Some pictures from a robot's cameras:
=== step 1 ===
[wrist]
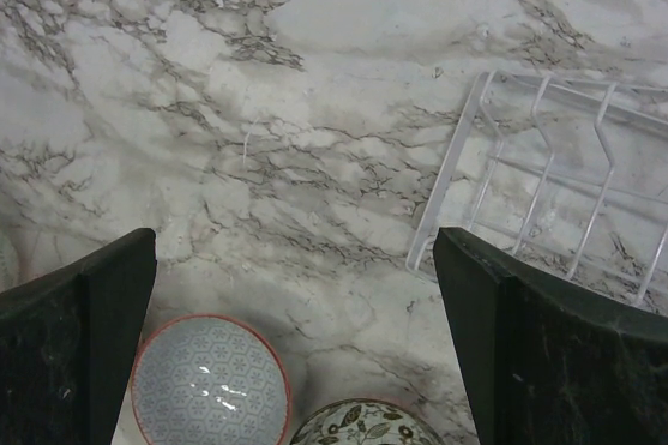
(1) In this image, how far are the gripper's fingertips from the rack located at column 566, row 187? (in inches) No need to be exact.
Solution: Roughly 10 inches.
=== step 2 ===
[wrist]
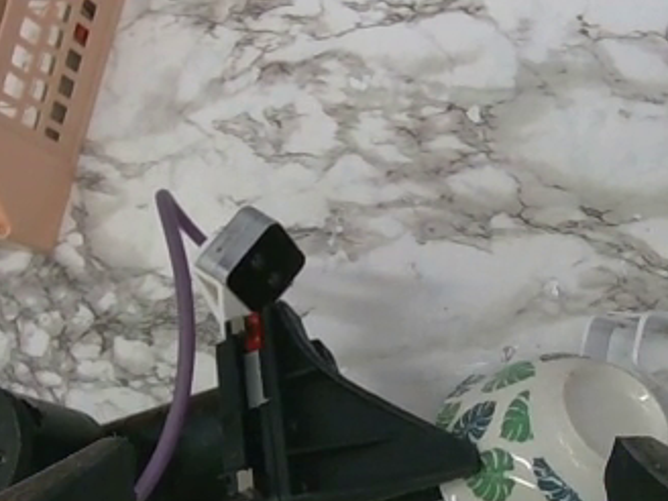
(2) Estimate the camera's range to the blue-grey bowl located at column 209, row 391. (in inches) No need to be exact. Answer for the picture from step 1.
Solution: Roughly 14 inches.
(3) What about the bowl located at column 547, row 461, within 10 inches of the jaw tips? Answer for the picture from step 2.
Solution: Yep.
